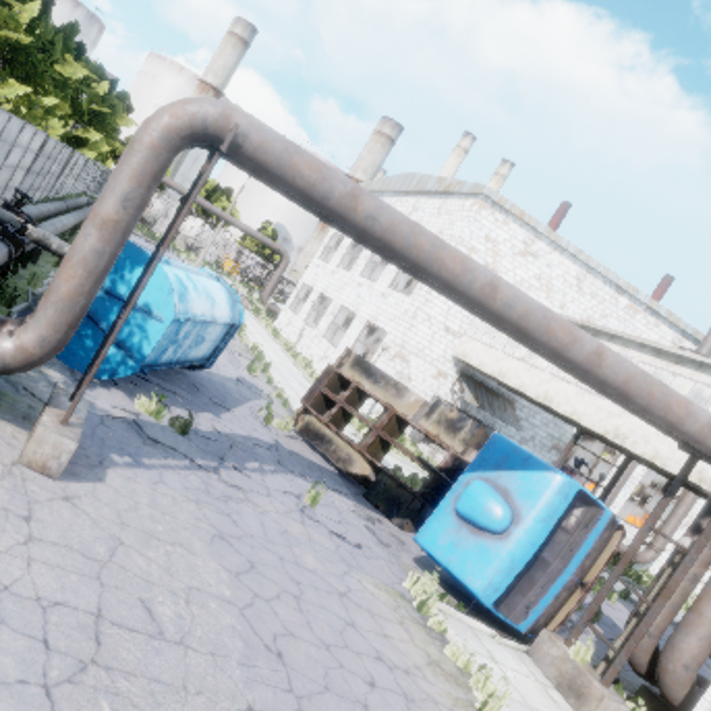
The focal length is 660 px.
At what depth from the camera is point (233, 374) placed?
72.9ft

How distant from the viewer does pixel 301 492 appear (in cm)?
1441

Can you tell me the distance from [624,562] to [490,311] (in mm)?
6183

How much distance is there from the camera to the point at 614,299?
32.6m

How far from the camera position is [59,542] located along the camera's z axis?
7.10 meters

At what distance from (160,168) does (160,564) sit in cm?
492

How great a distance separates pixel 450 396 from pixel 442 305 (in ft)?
14.0

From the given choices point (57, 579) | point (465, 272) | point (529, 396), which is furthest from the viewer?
point (529, 396)

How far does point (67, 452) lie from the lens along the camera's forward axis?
26.9ft

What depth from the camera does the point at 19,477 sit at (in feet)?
25.5

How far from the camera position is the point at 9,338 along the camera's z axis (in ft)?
25.8

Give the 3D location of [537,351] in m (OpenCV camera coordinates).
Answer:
(2.84, -0.10, 11.32)

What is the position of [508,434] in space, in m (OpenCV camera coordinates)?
(6.84, 3.56, 32.65)

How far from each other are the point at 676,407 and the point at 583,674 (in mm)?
4963

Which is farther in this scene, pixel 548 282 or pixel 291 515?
pixel 548 282

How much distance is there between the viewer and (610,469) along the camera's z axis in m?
35.0

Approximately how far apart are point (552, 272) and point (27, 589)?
1118 inches

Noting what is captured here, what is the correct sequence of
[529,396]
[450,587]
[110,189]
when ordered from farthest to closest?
[529,396] → [450,587] → [110,189]

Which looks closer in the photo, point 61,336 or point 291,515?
point 61,336

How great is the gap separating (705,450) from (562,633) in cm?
692

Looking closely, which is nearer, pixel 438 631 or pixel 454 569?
pixel 438 631

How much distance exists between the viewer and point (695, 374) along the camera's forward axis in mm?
19871

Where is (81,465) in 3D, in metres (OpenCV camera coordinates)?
(-3.95, 1.57, 9.13)
